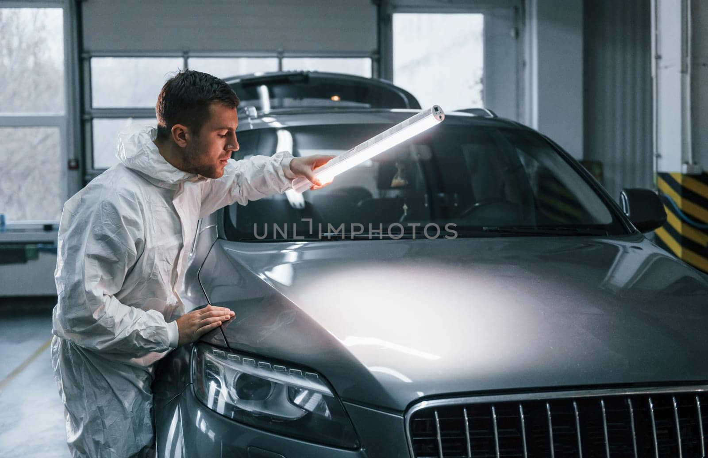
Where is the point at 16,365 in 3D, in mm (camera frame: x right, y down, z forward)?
(-2386, 964, 5105)

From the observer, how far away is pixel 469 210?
2.90 metres

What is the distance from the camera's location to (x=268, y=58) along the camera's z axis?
27.6 ft

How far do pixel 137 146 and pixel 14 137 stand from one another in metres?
7.14

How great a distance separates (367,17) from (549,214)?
20.8 feet

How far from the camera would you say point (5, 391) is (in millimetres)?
4504

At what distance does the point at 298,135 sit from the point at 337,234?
57cm

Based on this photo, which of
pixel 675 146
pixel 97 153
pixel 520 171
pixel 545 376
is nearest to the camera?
pixel 545 376

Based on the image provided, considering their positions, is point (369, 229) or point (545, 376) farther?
point (369, 229)

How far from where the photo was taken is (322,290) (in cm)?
184

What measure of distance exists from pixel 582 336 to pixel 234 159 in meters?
1.41

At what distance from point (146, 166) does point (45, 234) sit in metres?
6.86

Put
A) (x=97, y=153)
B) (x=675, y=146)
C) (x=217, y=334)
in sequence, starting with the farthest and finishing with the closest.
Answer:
(x=97, y=153), (x=675, y=146), (x=217, y=334)

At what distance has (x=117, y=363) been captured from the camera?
1.90 metres

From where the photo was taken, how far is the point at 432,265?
6.64 ft

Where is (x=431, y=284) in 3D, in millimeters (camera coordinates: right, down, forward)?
(200, 143, 1866)

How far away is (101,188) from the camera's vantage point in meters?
1.84

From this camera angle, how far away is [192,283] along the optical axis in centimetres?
216

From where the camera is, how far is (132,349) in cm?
179

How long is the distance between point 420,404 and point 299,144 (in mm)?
1472

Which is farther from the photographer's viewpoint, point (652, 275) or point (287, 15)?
point (287, 15)

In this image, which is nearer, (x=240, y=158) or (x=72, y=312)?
(x=72, y=312)

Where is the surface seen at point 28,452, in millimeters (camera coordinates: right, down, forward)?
(-1572, 1078, 3482)
